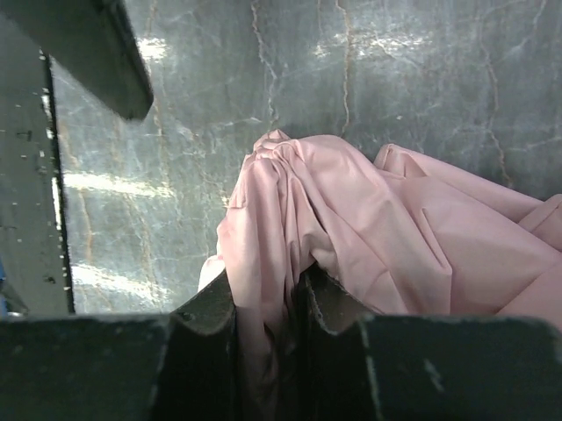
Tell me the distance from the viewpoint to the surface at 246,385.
0.079 meters
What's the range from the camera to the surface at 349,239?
0.099 meters
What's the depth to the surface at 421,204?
0.102 meters
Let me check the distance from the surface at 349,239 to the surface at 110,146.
0.143 meters
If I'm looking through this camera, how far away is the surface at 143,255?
0.189 meters
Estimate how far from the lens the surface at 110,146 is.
0.180 meters
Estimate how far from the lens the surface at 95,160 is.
0.186 meters
